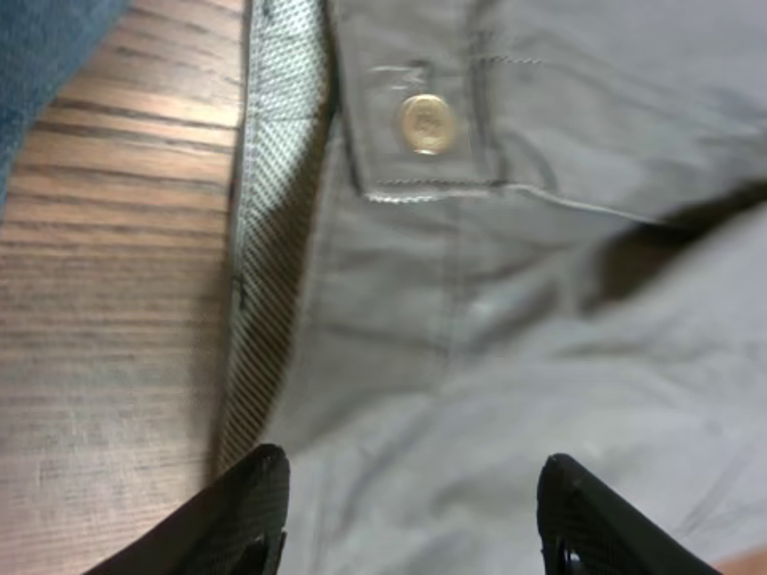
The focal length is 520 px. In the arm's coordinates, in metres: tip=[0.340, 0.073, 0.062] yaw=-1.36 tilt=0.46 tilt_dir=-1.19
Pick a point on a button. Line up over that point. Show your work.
Button: at (422, 125)
Going straight down, the gripper lands at: (311, 325)
Offset right in the image ≈ 0.036 m
Offset up in the image ≈ 0.055 m
Image right, in the arm's axes = (cos(yaw), sin(yaw)) = (cos(-1.36), sin(-1.36)) = (0.209, -0.978)
Image up, in the arm's axes = (-sin(yaw), cos(yaw)) = (0.978, 0.209)
Move = offset right × image right + offset up × image up = 0.036 × (0.209, -0.978) + 0.055 × (0.978, 0.209) = (0.061, -0.024) m
Goal = tip + move = (0.340, 0.073) + (0.061, -0.024) = (0.401, 0.049) m
Length of the move = √(0.061² + (-0.024)²) = 0.066 m
Already lined up (within 0.02 m)? 0.066 ≥ 0.02, so no
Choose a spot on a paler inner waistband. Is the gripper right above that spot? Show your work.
Paler inner waistband: at (277, 240)
Going straight down, the gripper lands at: (311, 325)
Offset right in the image ≈ -0.007 m
Offset up in the image ≈ 0.025 m
Image right, in the arm's axes = (cos(yaw), sin(yaw)) = (cos(-1.36), sin(-1.36)) = (0.209, -0.978)
Image up, in the arm's axes = (-sin(yaw), cos(yaw)) = (0.978, 0.209)
Move = offset right × image right + offset up × image up = -0.007 × (0.209, -0.978) + 0.025 × (0.978, 0.209) = (0.023, 0.012) m
Goal = tip + move = (0.340, 0.073) + (0.023, 0.012) = (0.363, 0.085) m
Length of the move = √(0.023² + 0.012²) = 0.026 m
Lined up (within 0.02 m)? 0.026 ≥ 0.02, so no
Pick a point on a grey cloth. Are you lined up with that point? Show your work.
Grey cloth: at (576, 352)
Going straight down, the gripper lands at: (311, 325)
Offset right in the image ≈ 0.099 m
Offset up in the image ≈ -0.029 m
Image right, in the arm's axes = (cos(yaw), sin(yaw)) = (cos(-1.36), sin(-1.36)) = (0.209, -0.978)
Image up, in the arm's axes = (-sin(yaw), cos(yaw)) = (0.978, 0.209)
Move = offset right × image right + offset up × image up = 0.099 × (0.209, -0.978) + (-0.029) × (0.978, 0.209) = (-0.008, -0.103) m
Goal = tip + move = (0.340, 0.073) + (-0.008, -0.103) = (0.332, -0.030) m
Length of the move = √((-0.008)² + (-0.103)²) = 0.103 m
Lined up (within 0.02 m)? 0.103 ≥ 0.02, so no
